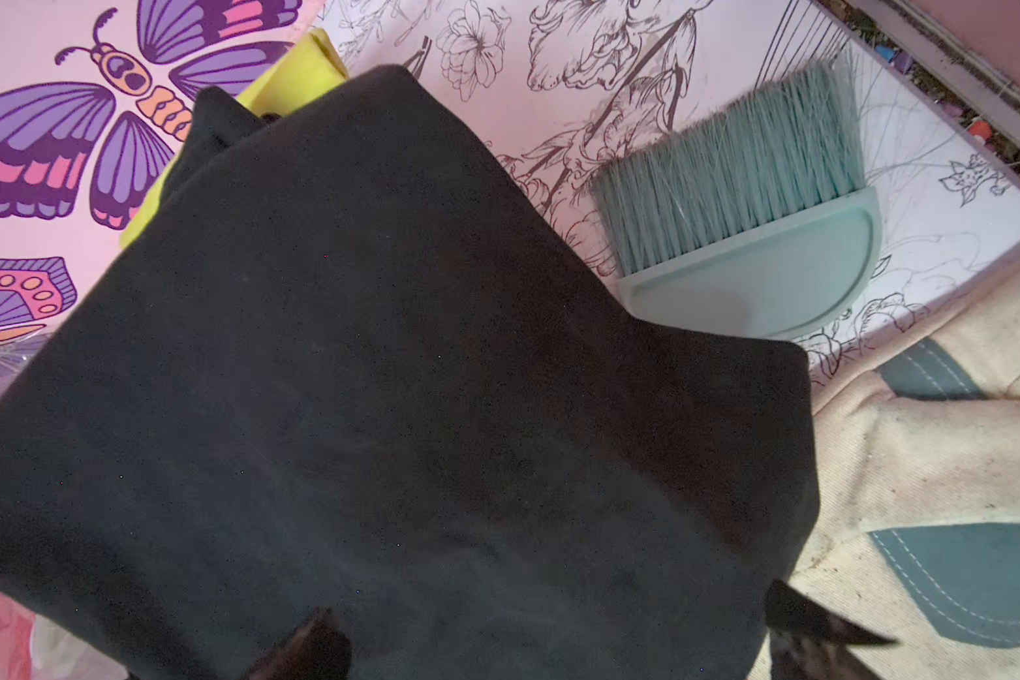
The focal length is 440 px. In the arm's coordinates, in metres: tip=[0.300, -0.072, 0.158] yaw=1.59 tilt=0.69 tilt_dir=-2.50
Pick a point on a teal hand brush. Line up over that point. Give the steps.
Teal hand brush: at (744, 203)
Where the gripper would land: (625, 567)
Error right in the picture ~ 0.035 m
Error up in the picture ~ 0.143 m
Picture right, in the arm's axes = (cos(yaw), sin(yaw)) = (cos(1.59), sin(1.59)) = (-0.019, 1.000)
Picture up, in the arm's axes = (-sin(yaw), cos(yaw)) = (-1.000, -0.019)
Move = error right * picture right + error up * picture up = 0.035 * (-0.019, 1.000) + 0.143 * (-1.000, -0.019) = (-0.144, 0.032) m
Target = tip + move = (0.300, -0.072) + (-0.144, 0.032) = (0.156, -0.040) m
Distance to move = sqrt((-0.144)**2 + 0.032**2) = 0.148 m
Lined up before moving (within 0.02 m)? 0.148 >= 0.02, so no
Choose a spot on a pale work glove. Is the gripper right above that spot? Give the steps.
Pale work glove: at (989, 441)
Where the gripper would land: (625, 567)
Error right in the picture ~ 0.117 m
Error up in the picture ~ 0.037 m
Picture right, in the arm's axes = (cos(yaw), sin(yaw)) = (cos(1.59), sin(1.59)) = (-0.019, 1.000)
Picture up, in the arm's axes = (-sin(yaw), cos(yaw)) = (-1.000, -0.019)
Move = error right * picture right + error up * picture up = 0.117 * (-0.019, 1.000) + 0.037 * (-1.000, -0.019) = (-0.039, 0.116) m
Target = tip + move = (0.300, -0.072) + (-0.039, 0.116) = (0.261, 0.044) m
Distance to move = sqrt((-0.039)**2 + 0.116**2) = 0.122 m
Lined up (within 0.02 m)? 0.122 >= 0.02, so no
